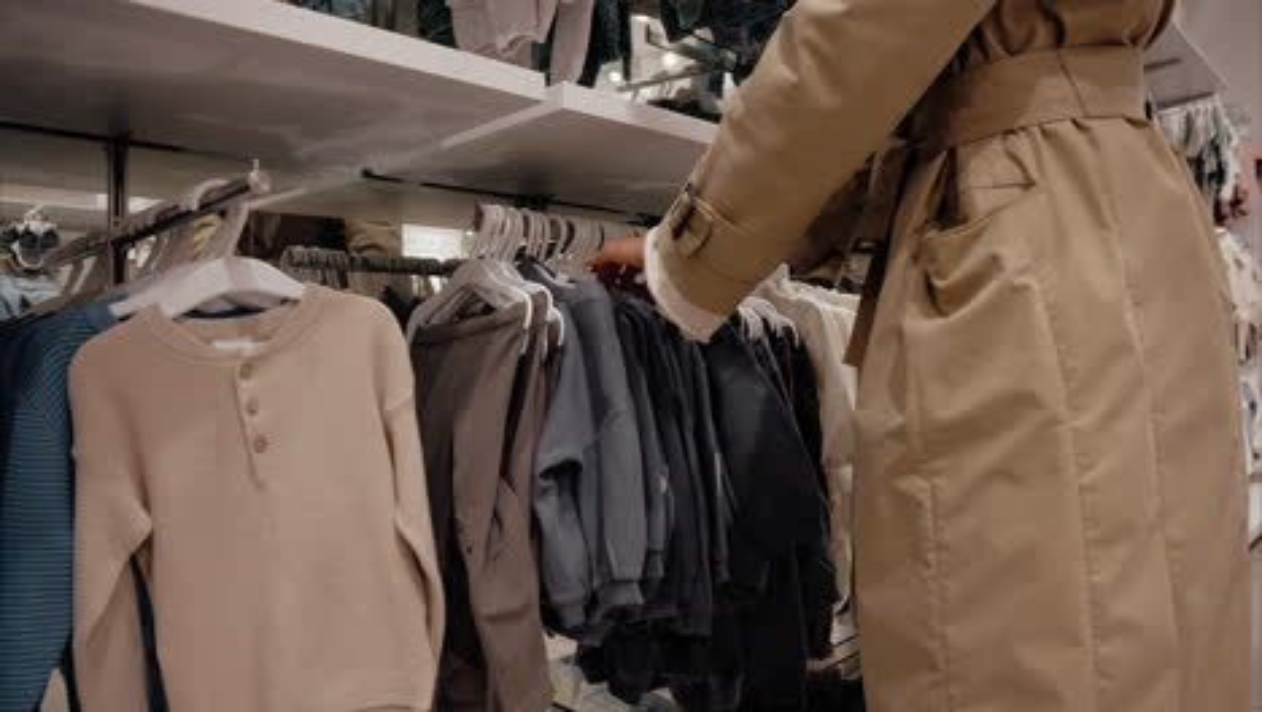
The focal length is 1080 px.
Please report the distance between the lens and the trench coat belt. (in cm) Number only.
114
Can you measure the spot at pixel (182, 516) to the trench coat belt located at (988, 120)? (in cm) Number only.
98
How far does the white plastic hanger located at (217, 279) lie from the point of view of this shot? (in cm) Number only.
130
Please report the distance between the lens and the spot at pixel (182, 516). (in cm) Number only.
121
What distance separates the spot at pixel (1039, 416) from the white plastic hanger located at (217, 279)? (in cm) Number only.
94
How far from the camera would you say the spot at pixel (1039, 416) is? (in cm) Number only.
107
